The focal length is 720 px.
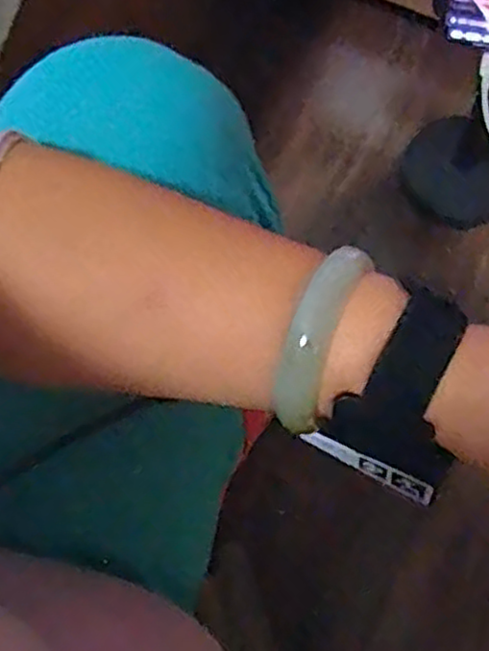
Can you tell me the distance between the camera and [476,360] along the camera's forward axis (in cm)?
22.1

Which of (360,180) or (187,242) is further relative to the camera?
(360,180)

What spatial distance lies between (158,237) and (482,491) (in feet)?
1.636

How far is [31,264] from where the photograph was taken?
0.248m

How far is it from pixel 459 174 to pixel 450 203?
0.030 metres

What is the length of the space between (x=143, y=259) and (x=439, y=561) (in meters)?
0.513

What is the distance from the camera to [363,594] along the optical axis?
65.9 centimetres

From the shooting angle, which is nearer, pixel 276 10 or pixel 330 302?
pixel 330 302

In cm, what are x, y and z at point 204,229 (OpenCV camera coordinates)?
(-1.3, -3.3, 25.5)

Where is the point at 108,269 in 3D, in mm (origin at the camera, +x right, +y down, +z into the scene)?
(-45, -19, 249)

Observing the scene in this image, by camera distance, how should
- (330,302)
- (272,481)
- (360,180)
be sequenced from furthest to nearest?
(360,180) → (272,481) → (330,302)

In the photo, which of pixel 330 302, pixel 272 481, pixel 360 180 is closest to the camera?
pixel 330 302

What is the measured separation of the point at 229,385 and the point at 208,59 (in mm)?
525

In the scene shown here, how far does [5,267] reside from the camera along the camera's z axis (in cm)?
24.8

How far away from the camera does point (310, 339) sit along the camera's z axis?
0.236 metres

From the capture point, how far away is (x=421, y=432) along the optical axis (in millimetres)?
277

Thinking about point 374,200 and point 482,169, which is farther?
point 374,200

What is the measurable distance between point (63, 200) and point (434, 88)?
571mm

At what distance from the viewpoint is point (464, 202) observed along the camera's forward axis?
69.8 cm

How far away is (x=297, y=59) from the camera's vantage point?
71.9cm

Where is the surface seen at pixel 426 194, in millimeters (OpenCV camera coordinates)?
(182, -131, 704)

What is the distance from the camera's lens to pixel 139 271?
0.249 meters

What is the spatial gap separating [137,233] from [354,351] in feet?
0.276
